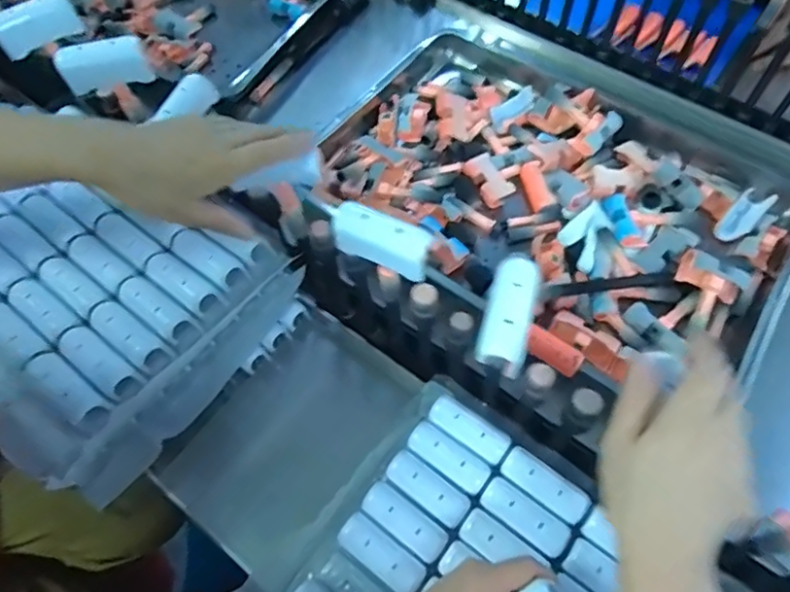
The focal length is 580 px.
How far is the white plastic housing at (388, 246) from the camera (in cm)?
44.5
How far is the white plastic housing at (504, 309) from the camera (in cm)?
39.2
